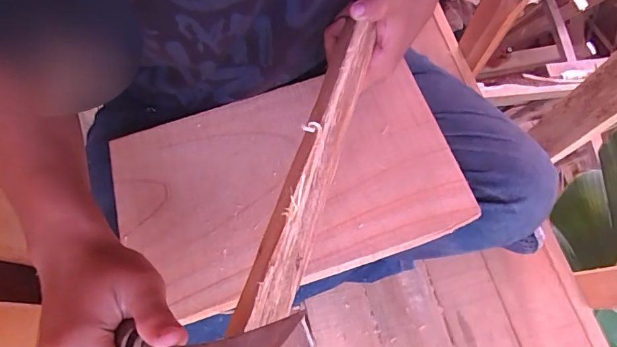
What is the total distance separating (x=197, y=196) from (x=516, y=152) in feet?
1.036

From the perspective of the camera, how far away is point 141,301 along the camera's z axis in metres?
0.233

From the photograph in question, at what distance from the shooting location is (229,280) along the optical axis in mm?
374

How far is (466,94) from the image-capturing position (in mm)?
476

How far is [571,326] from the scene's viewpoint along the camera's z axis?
1.841ft

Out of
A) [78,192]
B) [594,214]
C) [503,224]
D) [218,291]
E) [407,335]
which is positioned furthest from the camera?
[594,214]

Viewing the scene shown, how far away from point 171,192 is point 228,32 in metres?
0.172

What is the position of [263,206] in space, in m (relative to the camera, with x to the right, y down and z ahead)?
(-0.043, 0.031, 0.400)

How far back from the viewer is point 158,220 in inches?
16.07

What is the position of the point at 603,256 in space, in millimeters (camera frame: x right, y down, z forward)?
(694, 195, 994)

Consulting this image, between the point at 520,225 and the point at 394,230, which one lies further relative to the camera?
the point at 520,225

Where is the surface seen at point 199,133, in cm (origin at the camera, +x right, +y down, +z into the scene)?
(-11.5, -4.2, 44.5)

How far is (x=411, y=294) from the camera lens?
0.595 m

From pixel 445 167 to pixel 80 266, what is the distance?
308 mm

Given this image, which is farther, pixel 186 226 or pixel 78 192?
pixel 186 226

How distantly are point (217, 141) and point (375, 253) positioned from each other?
198 mm

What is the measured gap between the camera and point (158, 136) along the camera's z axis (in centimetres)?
44.9

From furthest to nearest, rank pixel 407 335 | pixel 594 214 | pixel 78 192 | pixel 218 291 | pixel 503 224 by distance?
pixel 594 214, pixel 407 335, pixel 503 224, pixel 218 291, pixel 78 192

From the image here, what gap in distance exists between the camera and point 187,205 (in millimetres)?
411

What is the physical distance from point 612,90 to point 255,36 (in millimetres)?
375

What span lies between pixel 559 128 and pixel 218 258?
448 mm

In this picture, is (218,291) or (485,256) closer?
(218,291)

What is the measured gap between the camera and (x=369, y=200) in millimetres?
393
